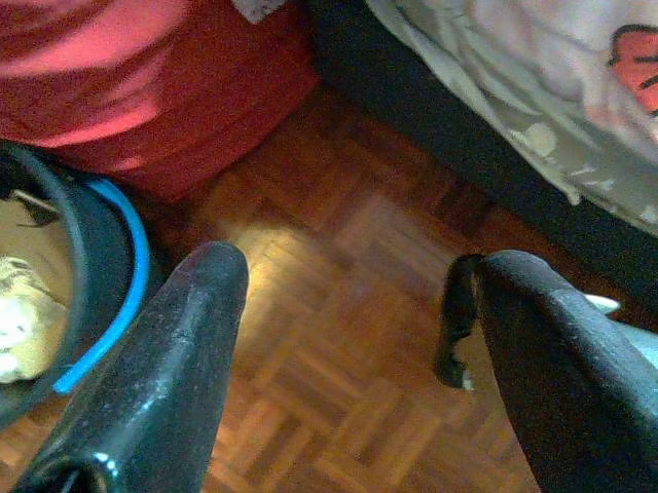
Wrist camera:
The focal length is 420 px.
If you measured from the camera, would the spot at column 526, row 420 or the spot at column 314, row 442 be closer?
It's the spot at column 526, row 420.
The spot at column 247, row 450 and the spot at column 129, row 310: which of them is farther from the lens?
Probably the spot at column 247, row 450.
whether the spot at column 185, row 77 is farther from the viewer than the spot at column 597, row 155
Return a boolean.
true
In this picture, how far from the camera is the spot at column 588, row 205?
That's 16.4 inches.
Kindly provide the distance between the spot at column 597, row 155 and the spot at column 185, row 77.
About 14.9 inches, straight-line.
